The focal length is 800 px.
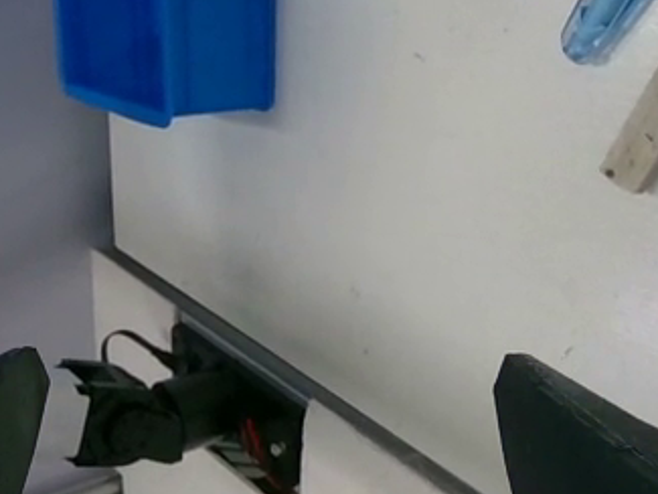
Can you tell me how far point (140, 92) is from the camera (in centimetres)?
64.8

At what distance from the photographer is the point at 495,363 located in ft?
1.434

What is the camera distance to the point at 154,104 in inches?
21.88

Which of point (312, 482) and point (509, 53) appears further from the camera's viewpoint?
point (312, 482)

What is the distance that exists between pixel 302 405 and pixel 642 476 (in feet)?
1.677

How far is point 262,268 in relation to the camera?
0.613m

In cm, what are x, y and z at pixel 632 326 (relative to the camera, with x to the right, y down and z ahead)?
(13.8, 3.7, 36.6)

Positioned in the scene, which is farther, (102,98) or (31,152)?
(31,152)

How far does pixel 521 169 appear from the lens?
0.402 meters

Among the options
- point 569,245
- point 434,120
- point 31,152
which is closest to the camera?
point 569,245

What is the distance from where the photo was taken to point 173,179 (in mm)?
707

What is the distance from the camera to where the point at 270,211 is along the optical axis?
1.939 ft

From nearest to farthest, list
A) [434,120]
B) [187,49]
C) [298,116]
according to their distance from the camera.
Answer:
[434,120] < [187,49] < [298,116]

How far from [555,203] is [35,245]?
611 millimetres

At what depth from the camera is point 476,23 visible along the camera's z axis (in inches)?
16.11

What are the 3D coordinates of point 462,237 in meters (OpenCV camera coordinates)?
(0.073, -0.005, 0.442)

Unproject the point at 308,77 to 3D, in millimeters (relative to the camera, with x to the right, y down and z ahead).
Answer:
(-14, -111, 527)

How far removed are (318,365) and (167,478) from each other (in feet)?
1.174

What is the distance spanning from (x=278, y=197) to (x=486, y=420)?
0.224m

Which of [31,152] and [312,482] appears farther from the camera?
[31,152]

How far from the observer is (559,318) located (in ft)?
1.306

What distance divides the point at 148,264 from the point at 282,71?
0.306 m

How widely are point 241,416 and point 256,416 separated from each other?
0.048 feet
